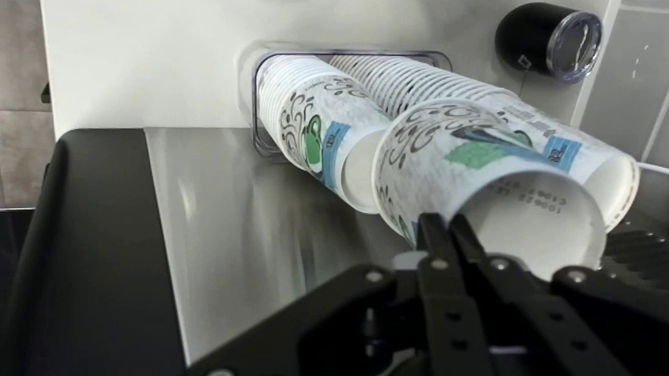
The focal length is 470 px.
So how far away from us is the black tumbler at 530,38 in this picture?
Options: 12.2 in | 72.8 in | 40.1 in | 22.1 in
22.1 in
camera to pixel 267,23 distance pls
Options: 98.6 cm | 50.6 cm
50.6 cm
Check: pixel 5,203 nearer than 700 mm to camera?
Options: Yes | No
No
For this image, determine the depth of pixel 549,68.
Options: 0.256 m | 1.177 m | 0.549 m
0.549 m
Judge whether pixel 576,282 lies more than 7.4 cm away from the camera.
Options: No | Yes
Yes
